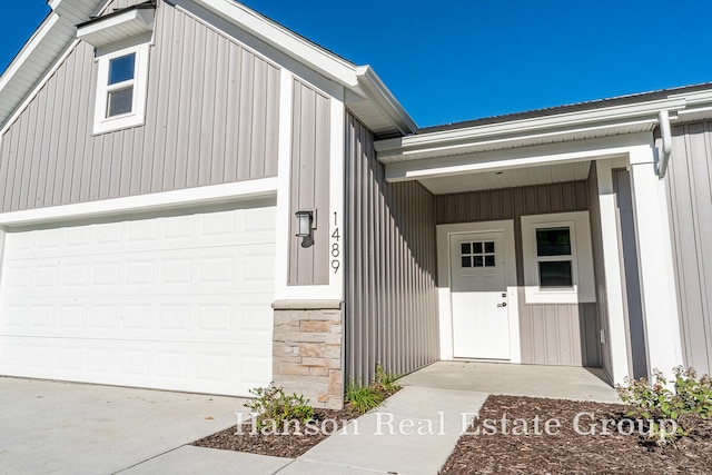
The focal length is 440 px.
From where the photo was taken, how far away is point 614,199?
4.85m

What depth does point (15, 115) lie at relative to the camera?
22.4 feet

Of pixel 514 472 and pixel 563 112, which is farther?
pixel 563 112

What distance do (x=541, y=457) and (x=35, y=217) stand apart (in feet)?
22.6

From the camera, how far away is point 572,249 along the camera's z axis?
21.9ft

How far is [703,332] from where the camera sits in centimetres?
418

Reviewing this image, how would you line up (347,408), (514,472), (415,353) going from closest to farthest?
(514,472), (347,408), (415,353)

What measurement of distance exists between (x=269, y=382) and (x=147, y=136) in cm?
343

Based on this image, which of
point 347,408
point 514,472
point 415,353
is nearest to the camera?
point 514,472

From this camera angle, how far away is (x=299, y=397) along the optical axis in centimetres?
420

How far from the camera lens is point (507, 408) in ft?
13.3

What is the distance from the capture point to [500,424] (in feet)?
11.9

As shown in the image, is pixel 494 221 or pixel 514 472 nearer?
pixel 514 472

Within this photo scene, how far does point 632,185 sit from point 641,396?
2164mm

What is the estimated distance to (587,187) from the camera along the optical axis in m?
6.47

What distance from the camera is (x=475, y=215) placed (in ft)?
24.0

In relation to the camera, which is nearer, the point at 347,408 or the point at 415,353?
the point at 347,408

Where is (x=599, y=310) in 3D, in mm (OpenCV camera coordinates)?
(3328, 1005, 6055)

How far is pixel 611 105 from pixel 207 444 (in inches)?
188

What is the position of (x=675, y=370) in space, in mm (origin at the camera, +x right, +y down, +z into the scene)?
(2919, 1218, 4035)

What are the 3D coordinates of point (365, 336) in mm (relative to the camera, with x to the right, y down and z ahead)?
(100, 1050, 4691)

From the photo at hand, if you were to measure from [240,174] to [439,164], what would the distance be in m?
2.32

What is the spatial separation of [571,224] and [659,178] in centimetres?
242
